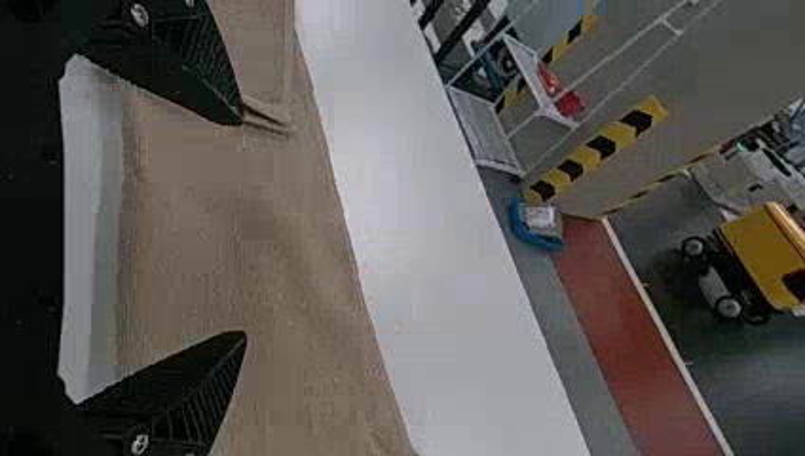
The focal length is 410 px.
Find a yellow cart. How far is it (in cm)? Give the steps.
Position in the image: (745, 261)
Endpoints: (734, 222), (772, 308)
Apparent span = √((772 − 734)² + (308 − 222)²) = 94 px
Real span ≈ 68.8 cm
Distance = focal length × real span ÷ apparent span = 410 × 68.8 ÷ 94 = 300.1 cm
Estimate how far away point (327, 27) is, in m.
0.521
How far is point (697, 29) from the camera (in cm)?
173.6
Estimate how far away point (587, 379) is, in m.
1.866
